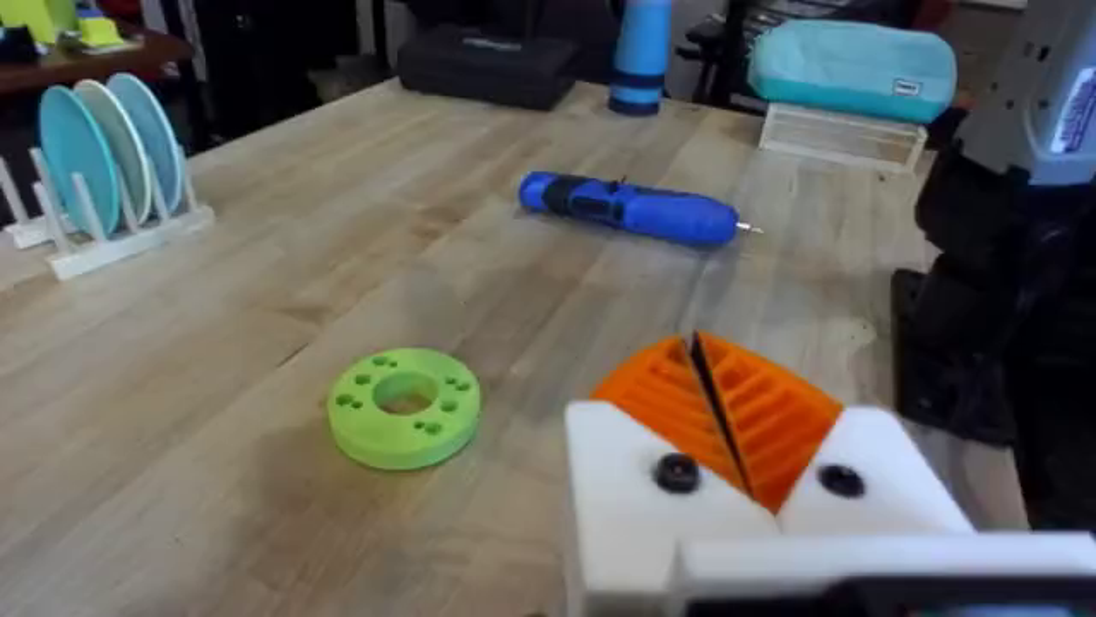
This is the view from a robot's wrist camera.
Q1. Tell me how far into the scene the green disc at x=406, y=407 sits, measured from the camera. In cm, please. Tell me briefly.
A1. Roughly 38.3 centimeters.

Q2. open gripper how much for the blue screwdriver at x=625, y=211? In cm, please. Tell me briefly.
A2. roughly 4.2 centimeters

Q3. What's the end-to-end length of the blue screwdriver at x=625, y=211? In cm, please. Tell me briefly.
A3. About 20.3 centimeters, I think.

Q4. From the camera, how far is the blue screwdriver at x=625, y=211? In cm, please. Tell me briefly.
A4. 57.2 centimeters from the camera.

